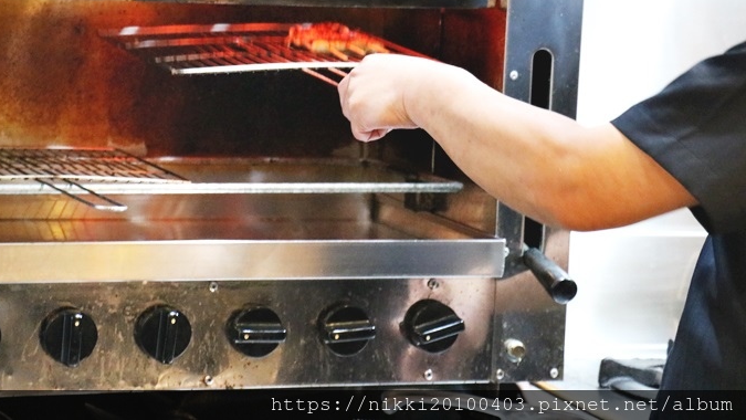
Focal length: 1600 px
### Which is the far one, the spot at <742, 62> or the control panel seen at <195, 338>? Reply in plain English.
The control panel seen at <195, 338>, by depth.

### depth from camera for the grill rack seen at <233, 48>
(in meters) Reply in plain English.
2.04 m, roughly.

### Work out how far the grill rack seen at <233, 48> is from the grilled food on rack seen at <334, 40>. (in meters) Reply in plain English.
approx 0.13 m

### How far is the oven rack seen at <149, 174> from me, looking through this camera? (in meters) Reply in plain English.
Around 1.97 m.

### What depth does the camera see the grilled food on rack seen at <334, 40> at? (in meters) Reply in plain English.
The grilled food on rack seen at <334, 40> sits about 2.01 m away.

